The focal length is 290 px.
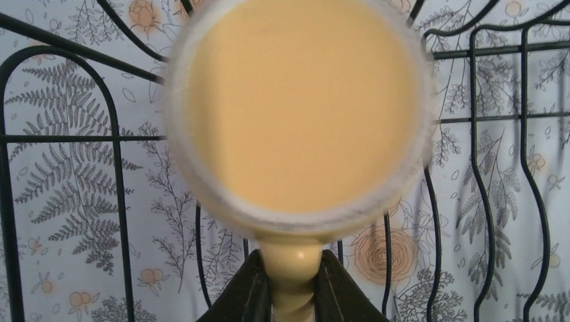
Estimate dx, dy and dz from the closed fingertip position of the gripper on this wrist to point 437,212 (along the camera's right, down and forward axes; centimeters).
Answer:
(9.6, -0.1, 9.2)

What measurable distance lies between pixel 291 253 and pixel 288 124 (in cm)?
3.2

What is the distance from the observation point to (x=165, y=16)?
194mm

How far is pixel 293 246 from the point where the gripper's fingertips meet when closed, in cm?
2.9

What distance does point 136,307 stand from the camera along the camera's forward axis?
0.209m

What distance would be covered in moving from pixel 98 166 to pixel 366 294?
0.677 ft

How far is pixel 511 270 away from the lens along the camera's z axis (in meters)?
0.185

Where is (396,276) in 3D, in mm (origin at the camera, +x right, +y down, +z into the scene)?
(73, 77, 192)

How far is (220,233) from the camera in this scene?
0.657ft

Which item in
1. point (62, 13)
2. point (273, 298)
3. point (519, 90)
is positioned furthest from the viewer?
point (62, 13)

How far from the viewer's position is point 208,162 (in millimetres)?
62

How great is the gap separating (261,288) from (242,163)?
0.105ft

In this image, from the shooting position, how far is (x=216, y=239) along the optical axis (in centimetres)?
20.1

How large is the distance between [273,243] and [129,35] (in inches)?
7.71

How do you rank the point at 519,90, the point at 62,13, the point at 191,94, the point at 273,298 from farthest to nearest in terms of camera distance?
the point at 62,13, the point at 519,90, the point at 273,298, the point at 191,94

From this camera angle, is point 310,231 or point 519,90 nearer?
point 310,231

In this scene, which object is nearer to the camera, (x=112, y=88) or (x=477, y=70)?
(x=477, y=70)

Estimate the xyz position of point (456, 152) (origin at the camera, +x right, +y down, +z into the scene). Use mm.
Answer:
(108, -5, 184)

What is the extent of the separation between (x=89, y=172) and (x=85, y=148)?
1.7cm

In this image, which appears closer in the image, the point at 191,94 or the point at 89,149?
the point at 191,94

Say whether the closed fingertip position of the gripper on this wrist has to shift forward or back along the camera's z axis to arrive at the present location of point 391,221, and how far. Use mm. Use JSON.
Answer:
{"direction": "forward", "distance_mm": 95}

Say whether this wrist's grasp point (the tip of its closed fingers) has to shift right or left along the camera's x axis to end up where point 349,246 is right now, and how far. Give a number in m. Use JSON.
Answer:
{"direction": "right", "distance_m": 0.040}

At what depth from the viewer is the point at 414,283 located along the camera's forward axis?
0.191 m

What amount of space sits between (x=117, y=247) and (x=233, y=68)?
0.201 metres

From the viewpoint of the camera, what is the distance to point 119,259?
0.208m

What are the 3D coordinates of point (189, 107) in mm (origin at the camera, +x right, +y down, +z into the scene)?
(-20, -11, 62)

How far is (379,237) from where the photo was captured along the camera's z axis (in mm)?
191
